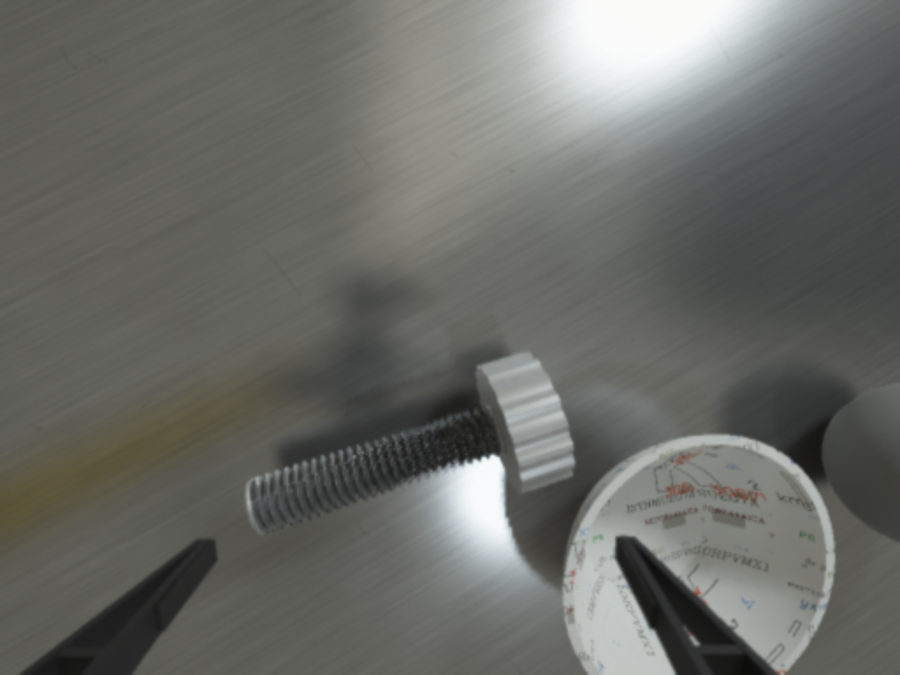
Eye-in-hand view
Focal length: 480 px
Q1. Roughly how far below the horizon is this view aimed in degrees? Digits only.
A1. 80

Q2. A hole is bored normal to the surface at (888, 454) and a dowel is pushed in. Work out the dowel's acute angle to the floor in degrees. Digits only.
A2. 14

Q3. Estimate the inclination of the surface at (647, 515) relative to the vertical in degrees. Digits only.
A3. 90

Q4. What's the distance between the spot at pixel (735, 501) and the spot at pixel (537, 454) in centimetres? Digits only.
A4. 10.7

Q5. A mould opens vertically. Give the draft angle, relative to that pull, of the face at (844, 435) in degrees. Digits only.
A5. 16

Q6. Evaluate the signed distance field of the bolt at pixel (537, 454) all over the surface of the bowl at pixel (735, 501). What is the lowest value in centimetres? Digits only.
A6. 1.0

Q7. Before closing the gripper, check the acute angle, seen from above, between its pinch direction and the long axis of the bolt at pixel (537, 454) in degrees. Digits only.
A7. 15

